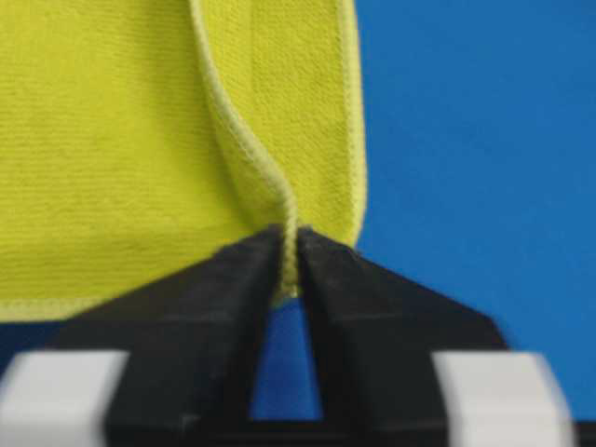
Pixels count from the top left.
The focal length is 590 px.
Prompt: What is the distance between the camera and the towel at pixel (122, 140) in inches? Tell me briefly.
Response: The camera sees the towel at pixel (122, 140) at a depth of 7.2 inches.

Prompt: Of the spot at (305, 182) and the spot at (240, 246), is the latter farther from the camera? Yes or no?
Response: No

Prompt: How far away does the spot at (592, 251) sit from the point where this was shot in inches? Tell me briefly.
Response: The depth of the spot at (592, 251) is 8.0 inches.

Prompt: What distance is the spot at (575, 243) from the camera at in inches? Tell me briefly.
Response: The spot at (575, 243) has a depth from the camera of 8.0 inches.

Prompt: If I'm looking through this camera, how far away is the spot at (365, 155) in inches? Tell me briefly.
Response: The distance between the lens and the spot at (365, 155) is 7.8 inches.

